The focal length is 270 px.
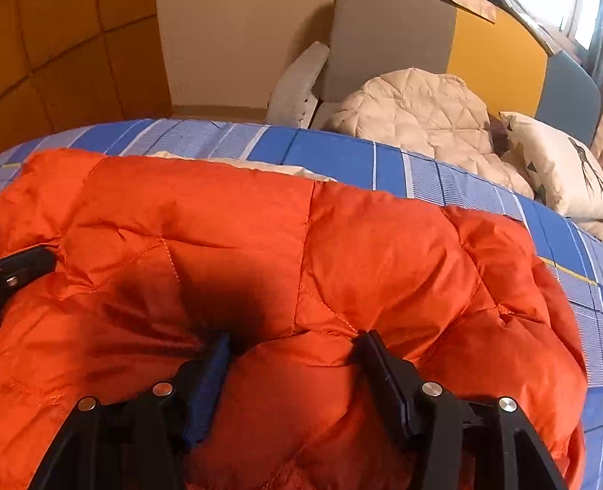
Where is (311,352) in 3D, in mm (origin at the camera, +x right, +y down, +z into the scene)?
(3, 38, 93)

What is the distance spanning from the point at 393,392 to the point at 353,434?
21 millimetres

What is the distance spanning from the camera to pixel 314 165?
273 millimetres

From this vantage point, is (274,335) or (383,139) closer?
(274,335)

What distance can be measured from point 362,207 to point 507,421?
104mm

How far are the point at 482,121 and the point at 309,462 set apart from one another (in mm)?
867

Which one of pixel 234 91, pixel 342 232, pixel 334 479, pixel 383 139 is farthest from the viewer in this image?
pixel 234 91

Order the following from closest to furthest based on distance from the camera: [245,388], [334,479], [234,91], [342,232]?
[334,479] → [245,388] → [342,232] → [234,91]

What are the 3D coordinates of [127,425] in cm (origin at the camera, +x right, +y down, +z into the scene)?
(-4.6, 4.6, 4.9)

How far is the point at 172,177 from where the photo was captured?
0.399 feet

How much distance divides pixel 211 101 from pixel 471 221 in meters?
1.575

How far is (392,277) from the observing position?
0.109m

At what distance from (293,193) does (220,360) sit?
0.080 m

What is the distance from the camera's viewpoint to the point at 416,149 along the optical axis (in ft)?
1.670

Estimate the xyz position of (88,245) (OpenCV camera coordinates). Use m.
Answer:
(-0.103, -0.002, 0.104)

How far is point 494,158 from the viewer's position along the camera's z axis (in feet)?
1.909

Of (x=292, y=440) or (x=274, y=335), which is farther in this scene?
(x=274, y=335)

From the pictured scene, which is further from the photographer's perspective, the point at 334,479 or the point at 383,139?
the point at 383,139

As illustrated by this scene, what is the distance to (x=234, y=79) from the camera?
1.207 meters

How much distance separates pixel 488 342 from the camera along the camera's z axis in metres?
0.088

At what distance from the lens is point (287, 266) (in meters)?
0.109

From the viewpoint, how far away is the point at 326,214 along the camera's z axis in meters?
0.122

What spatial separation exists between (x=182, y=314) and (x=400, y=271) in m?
0.092
